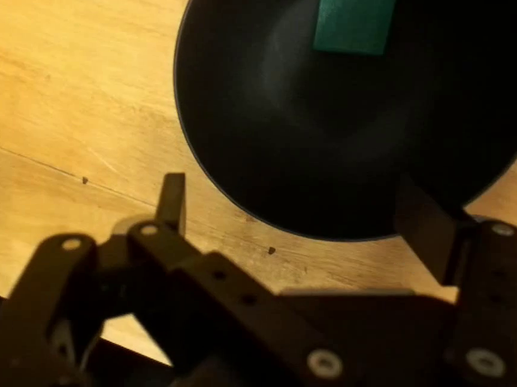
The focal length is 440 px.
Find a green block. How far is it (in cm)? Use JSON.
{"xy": [356, 13], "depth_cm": 25.1}
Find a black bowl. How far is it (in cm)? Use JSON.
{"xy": [339, 122], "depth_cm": 27.1}
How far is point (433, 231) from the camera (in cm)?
13.7
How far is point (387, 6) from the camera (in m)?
0.245
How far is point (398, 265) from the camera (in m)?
0.298
